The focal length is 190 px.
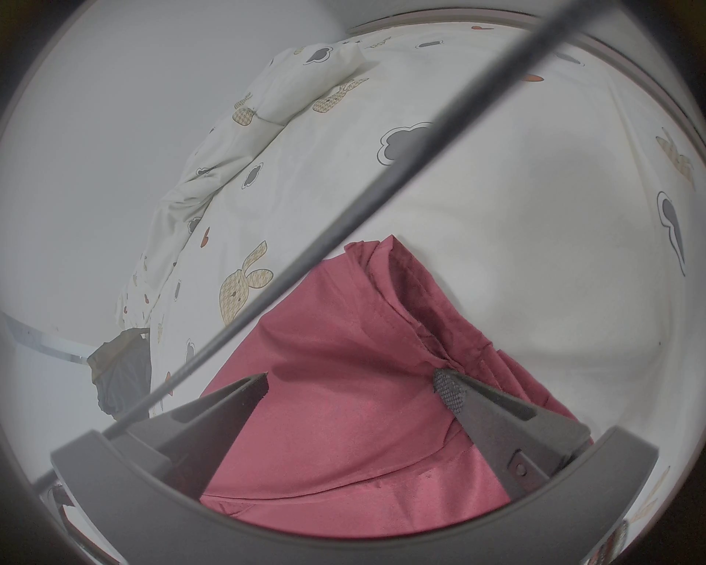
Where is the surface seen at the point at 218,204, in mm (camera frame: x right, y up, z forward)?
(-238, 139, 282)

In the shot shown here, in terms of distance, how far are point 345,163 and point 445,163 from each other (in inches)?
3.02

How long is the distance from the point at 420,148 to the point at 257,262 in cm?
15.3

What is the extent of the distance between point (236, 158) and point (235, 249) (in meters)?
0.182

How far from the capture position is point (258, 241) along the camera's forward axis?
164 mm

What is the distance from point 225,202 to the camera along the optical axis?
0.869ft

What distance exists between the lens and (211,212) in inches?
11.66

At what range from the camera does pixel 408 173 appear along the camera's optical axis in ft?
0.340

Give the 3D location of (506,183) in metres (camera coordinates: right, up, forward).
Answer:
(0.078, 0.050, 0.074)

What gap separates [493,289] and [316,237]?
0.106m

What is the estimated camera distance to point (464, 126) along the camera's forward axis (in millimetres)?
92

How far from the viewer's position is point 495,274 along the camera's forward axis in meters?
0.069

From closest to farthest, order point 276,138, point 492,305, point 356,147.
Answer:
point 492,305 → point 356,147 → point 276,138

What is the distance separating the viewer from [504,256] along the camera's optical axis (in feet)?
0.226

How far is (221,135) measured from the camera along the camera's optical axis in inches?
8.97

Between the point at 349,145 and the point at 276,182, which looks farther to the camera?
the point at 276,182

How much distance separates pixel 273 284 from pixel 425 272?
0.106 m

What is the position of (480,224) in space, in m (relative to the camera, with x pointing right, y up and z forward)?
(0.060, 0.027, 0.077)

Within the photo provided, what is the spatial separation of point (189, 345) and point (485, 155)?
36.0 centimetres

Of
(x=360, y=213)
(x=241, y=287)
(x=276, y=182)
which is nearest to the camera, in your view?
(x=360, y=213)

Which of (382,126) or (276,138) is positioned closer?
(382,126)

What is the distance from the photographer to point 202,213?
1.111 feet

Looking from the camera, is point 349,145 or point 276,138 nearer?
point 349,145
